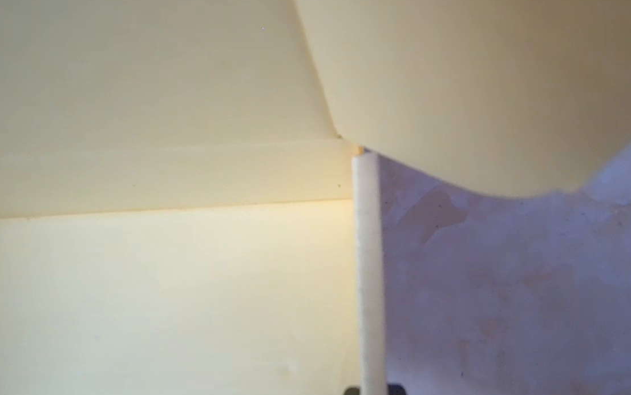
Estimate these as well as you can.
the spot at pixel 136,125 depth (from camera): 3 inches
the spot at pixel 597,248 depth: 6 inches
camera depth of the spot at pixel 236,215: 5 inches
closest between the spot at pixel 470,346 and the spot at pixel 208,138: The spot at pixel 208,138
